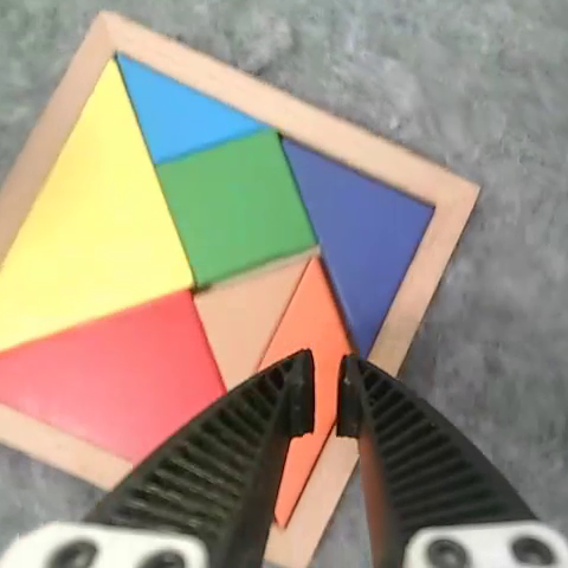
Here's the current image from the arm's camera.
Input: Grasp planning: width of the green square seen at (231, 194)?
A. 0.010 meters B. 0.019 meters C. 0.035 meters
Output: C. 0.035 meters
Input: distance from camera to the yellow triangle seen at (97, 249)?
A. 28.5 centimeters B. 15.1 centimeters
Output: B. 15.1 centimeters
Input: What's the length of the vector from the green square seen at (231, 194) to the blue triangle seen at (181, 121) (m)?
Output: 0.025 meters
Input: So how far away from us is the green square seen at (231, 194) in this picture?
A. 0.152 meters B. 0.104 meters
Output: A. 0.152 meters
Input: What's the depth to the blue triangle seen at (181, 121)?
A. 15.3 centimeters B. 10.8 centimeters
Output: A. 15.3 centimeters
